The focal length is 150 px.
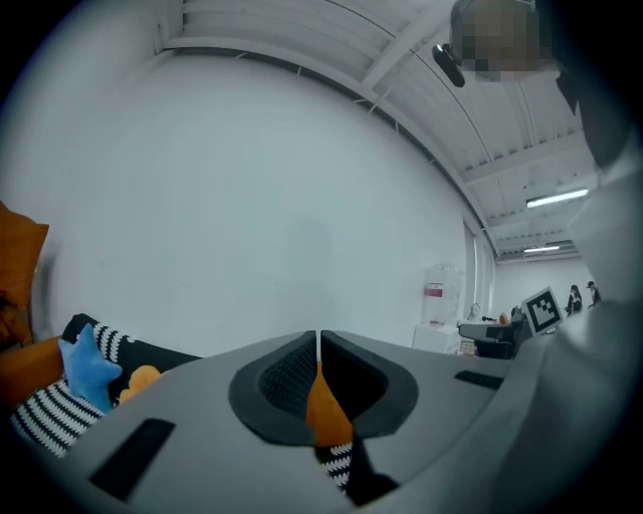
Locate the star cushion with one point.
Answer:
[87, 370]

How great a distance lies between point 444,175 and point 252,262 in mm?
2611

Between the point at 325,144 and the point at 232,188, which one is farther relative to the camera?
the point at 325,144

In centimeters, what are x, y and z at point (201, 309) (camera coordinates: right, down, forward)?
(-45.3, 20.6, 49.4)

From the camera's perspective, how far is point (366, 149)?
3.209 ft

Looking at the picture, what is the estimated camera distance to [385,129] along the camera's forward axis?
3.811ft

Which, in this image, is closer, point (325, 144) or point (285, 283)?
point (285, 283)

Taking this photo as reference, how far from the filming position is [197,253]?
20.15 inches

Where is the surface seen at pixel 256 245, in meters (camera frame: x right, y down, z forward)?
(-0.254, -0.051, 0.613)

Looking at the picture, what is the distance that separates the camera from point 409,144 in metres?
1.319

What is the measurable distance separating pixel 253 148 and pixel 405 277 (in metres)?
1.217

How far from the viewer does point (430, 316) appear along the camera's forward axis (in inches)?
36.56

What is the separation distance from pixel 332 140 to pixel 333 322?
1.112m

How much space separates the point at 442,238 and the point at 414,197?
0.571 metres

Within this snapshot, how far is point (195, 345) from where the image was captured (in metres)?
0.459

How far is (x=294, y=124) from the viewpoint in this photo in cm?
75.6

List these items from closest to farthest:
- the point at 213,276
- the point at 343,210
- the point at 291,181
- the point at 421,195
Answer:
1. the point at 213,276
2. the point at 291,181
3. the point at 343,210
4. the point at 421,195

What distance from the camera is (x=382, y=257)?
2.925 feet
